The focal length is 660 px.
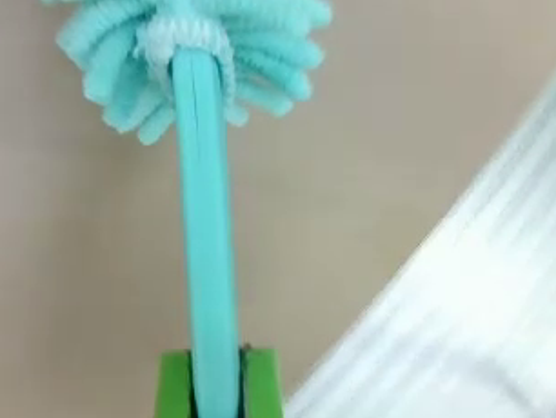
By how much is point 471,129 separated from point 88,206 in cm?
23.2

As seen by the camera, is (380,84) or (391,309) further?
(391,309)

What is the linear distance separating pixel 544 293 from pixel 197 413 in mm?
566

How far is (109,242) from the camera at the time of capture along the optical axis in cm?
34.3

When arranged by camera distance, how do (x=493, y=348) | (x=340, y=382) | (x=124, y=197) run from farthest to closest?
(x=493, y=348) > (x=340, y=382) > (x=124, y=197)

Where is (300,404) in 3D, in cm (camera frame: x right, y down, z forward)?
(2.2, 16.7, 55.2)

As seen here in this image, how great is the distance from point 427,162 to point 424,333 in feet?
0.777

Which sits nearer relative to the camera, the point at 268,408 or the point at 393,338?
the point at 268,408

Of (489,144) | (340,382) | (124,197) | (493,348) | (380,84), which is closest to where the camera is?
(124,197)

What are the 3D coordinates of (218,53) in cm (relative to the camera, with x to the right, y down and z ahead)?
(-1.2, -3.2, 13.3)

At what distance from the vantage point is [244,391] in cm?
13.0

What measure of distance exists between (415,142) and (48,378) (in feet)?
0.827

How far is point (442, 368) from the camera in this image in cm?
59.1

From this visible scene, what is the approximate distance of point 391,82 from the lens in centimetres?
37.3

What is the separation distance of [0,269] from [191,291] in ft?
0.780

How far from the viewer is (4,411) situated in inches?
13.51

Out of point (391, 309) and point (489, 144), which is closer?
point (489, 144)

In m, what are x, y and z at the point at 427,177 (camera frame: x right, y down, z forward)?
(0.091, -0.019, 0.392)

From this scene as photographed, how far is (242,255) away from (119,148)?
3.57 inches

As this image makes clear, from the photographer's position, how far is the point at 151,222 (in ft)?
1.141

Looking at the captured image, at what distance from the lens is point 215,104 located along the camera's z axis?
0.432 ft

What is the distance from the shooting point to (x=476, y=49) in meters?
0.387

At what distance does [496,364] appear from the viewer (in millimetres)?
611
